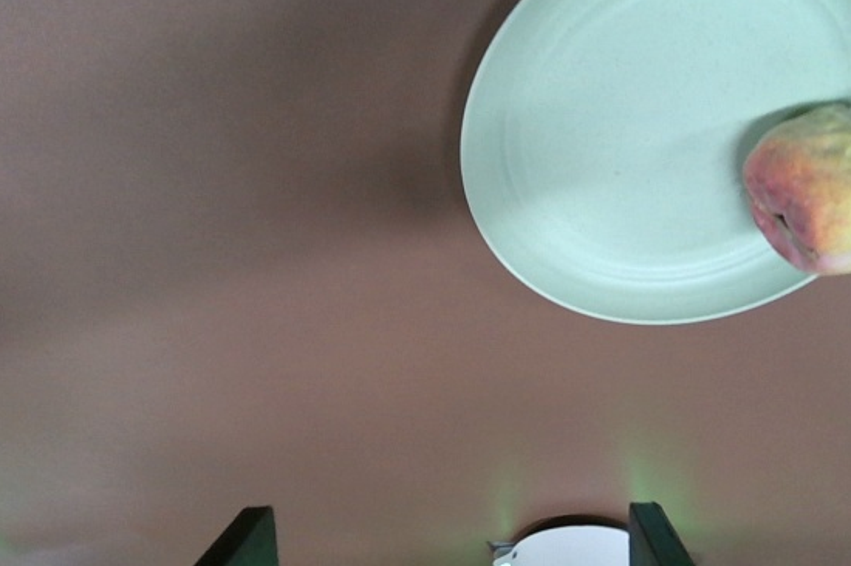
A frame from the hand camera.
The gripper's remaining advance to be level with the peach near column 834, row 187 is 4 inches.
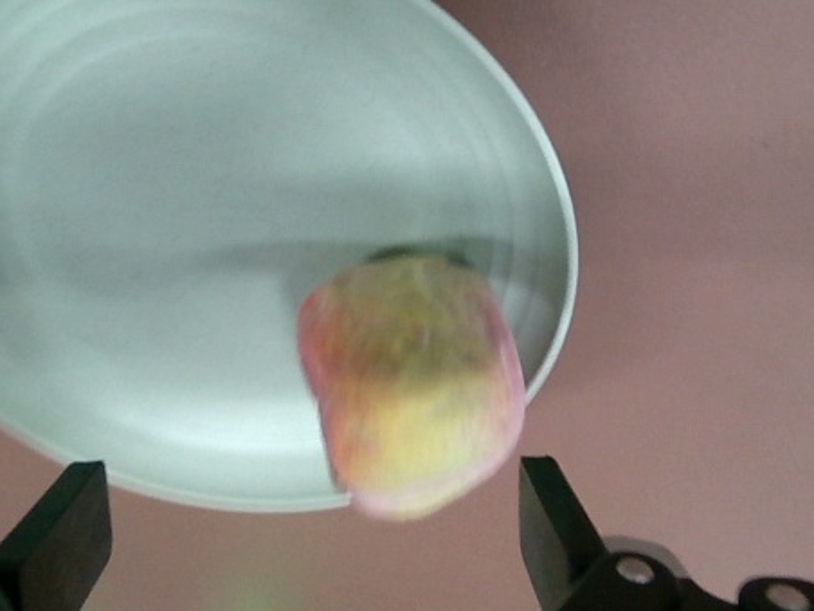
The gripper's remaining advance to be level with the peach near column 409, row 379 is 1 inch.
